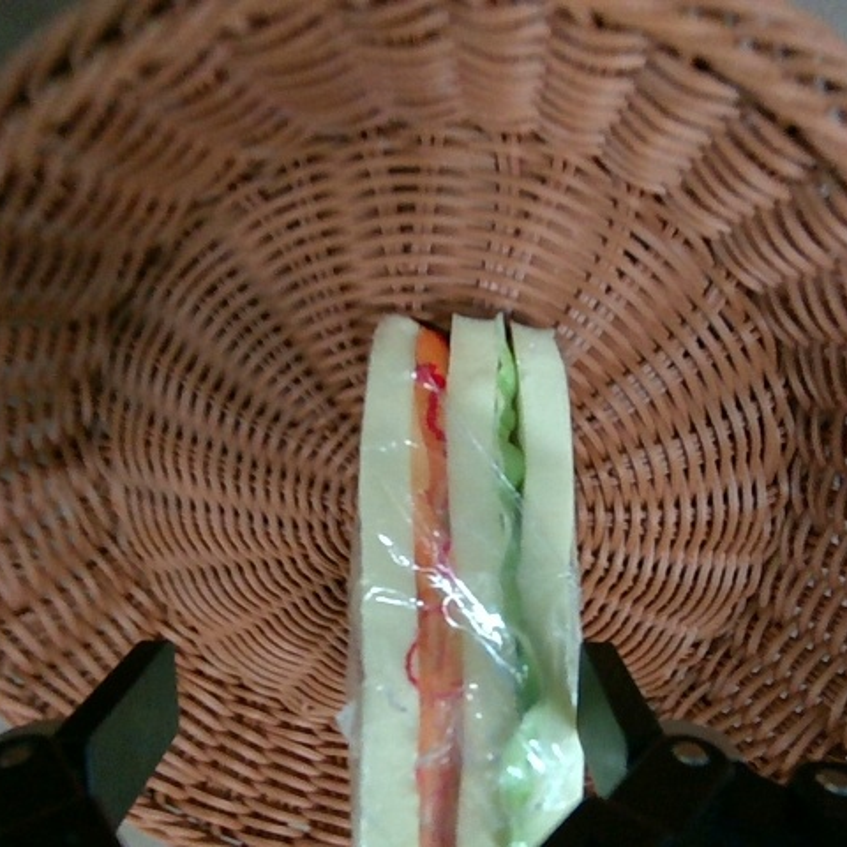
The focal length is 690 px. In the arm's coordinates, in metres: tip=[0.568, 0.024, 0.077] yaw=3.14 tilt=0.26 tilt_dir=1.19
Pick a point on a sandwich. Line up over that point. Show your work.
Sandwich: pixel (464, 583)
Going straight down, the gripper lands at: (382, 651)
Gap right in the image: about 0.019 m
Gap up in the image: about 0.022 m
Image right, in the arm's axes = (cos(yaw), sin(yaw)) = (cos(3.14), sin(3.14)) = (-1.000, 0.002)
Image up, in the arm's axes = (-sin(yaw), cos(yaw)) = (-0.002, -1.000)
Move = gap right * image right + gap up * image up = 0.019 * (-1.000, 0.002) + 0.022 * (-0.002, -1.000) = (-0.019, -0.022) m
Goal = tip + move = (0.568, 0.024) + (-0.019, -0.022) = (0.549, 0.002) m
Distance to move = sqrt((-0.019)^2 + (-0.022)^2) = 0.029 m
Already lined up (within 0.02 m)? 0.029 >= 0.02, so no
